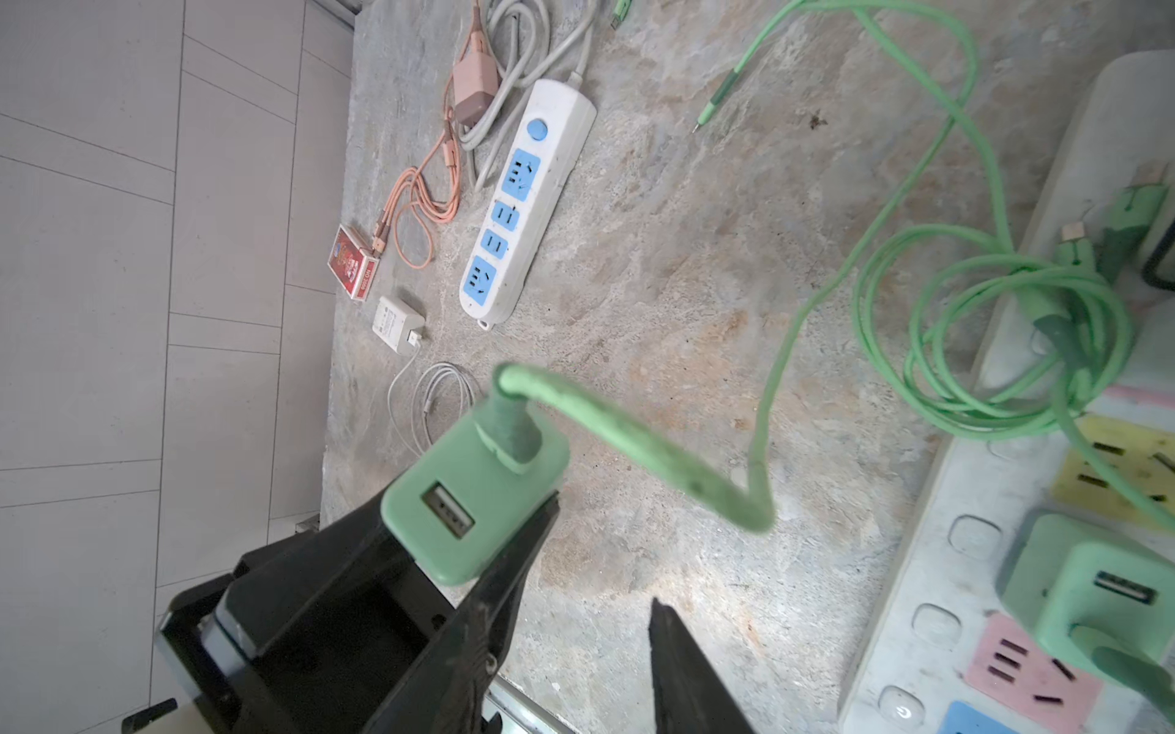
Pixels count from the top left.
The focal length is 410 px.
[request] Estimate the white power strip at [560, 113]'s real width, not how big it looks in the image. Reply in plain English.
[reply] To fit around the white power strip at [560, 113], the fingers should spread 0.056 m.
